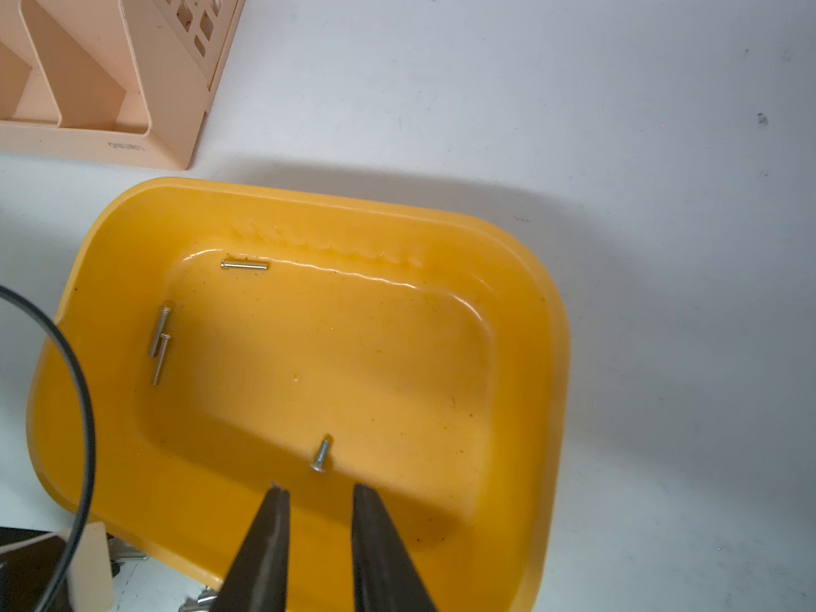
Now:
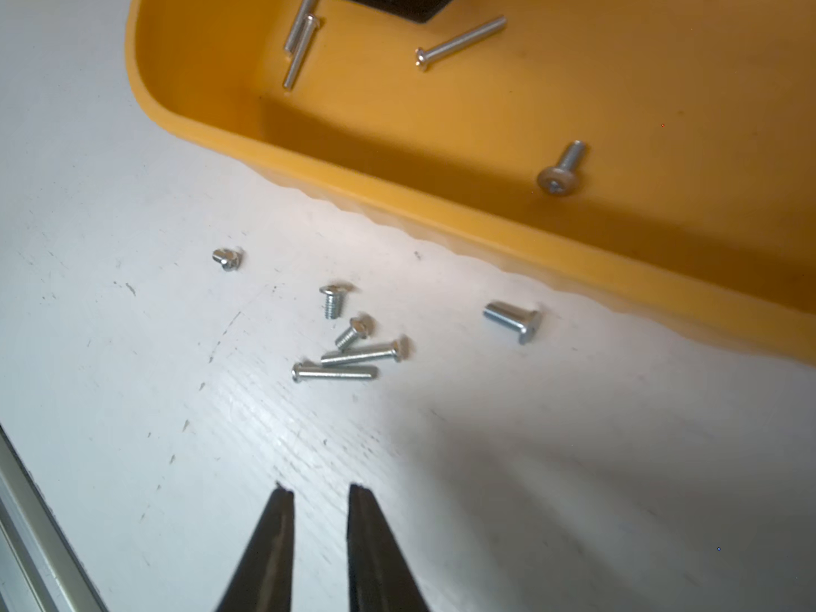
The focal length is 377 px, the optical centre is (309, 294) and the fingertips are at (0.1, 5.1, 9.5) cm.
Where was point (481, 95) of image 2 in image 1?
[276, 399]
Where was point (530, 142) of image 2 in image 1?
[305, 433]
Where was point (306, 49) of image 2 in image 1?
[164, 356]
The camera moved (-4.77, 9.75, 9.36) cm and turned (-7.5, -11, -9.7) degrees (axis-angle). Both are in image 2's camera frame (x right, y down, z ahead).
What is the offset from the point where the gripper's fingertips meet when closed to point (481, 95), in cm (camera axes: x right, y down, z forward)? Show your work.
In image 1: (276, 399)
Lens distortion: small, but non-square pixels can throw off triangulation
Estimated depth: about 14.0 cm
Right of the camera: about 6.4 cm
Down from the camera: about -6.9 cm
Offset = (right, down, depth) - fingertips = (6.4, -6.9, 14.0) - (0.1, 5.1, 9.5) = (6.3, -12.0, 4.5) cm
Between the fingers? no
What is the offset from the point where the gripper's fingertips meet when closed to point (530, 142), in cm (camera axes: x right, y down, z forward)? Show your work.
In image 1: (305, 433)
Lens distortion: small, but non-square pixels can throw off triangulation
Estimated depth: about 13.1 cm
Right of the camera: about 7.7 cm
Down from the camera: about -4.9 cm
Offset = (right, down, depth) - fingertips = (7.7, -4.9, 13.1) - (0.1, 5.1, 9.5) = (7.6, -10.0, 3.6) cm
Between the fingers? no
